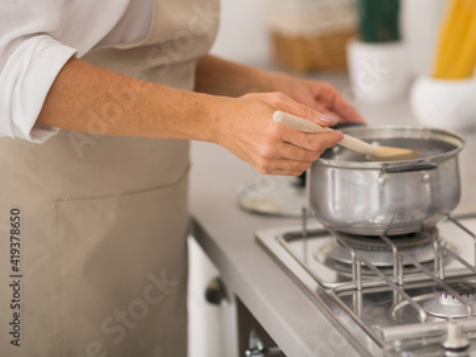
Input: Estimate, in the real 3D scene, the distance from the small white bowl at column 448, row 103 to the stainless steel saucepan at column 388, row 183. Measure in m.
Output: 0.714 meters
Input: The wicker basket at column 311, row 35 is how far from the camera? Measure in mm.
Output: 2913 millimeters
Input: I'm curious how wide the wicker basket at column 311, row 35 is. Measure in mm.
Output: 180 millimeters
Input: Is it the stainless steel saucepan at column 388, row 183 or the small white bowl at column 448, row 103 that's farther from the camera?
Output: The small white bowl
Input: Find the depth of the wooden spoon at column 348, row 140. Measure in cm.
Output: 163.0 centimeters
